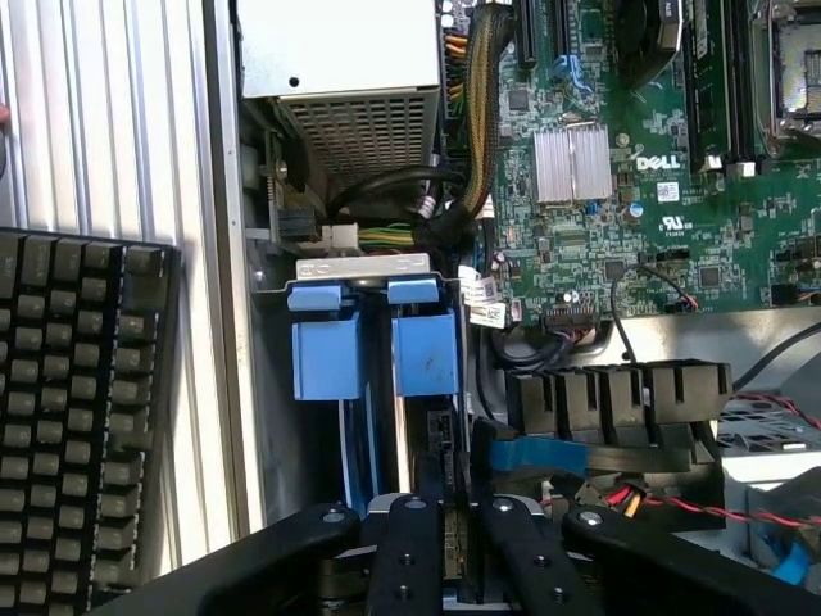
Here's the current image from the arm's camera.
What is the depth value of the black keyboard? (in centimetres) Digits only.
29.3
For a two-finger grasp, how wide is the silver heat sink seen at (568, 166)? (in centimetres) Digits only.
4.5
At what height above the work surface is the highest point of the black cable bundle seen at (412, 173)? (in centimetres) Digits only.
10.1
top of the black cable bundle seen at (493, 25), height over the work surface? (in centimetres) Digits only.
9.9
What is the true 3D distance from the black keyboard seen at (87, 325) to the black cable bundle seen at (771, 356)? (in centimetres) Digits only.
39.2
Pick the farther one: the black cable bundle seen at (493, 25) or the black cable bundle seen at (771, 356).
black cable bundle seen at (771, 356)
